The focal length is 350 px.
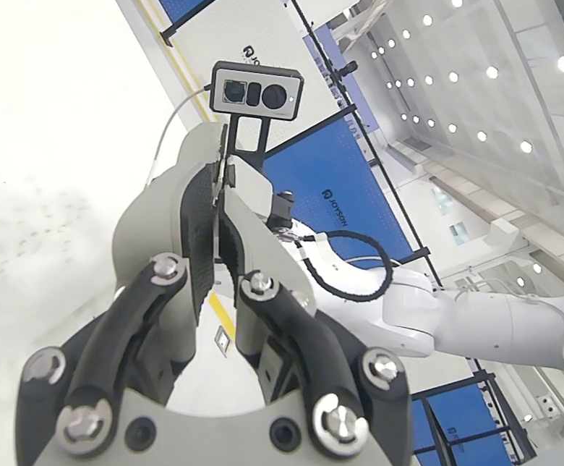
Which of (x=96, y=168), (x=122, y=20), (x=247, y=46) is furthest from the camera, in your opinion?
(x=247, y=46)

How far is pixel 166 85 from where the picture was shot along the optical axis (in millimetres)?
2640

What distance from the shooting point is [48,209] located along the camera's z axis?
29.7cm

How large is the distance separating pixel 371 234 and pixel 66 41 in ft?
11.423

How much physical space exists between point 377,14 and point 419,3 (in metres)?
0.875

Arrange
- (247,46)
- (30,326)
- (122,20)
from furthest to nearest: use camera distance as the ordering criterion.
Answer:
1. (247,46)
2. (122,20)
3. (30,326)

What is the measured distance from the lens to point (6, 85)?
0.293 metres

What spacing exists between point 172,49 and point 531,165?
6.382 meters

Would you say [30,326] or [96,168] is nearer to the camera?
[30,326]

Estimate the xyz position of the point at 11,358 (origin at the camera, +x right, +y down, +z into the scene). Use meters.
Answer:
(-0.197, 0.095, 0.228)

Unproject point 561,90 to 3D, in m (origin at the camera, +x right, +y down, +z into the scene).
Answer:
(4.027, -2.051, 5.278)

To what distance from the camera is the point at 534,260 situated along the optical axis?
21.538 feet

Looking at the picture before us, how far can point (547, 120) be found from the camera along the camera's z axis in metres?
5.726

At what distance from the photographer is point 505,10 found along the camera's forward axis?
521.8 centimetres

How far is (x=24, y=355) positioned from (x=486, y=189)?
317.44 inches

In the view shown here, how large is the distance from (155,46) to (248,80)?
10.260ft

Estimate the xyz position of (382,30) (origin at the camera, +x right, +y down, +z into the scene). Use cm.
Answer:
(207.2, -414.1, 705.2)

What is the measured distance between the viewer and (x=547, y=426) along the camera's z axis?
18.599ft

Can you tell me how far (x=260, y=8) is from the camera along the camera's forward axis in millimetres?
2910

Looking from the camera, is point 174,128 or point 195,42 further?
point 195,42

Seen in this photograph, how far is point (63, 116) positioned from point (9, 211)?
16.0 centimetres

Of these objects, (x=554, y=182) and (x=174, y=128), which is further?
(x=554, y=182)

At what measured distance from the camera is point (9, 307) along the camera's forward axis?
0.771 feet
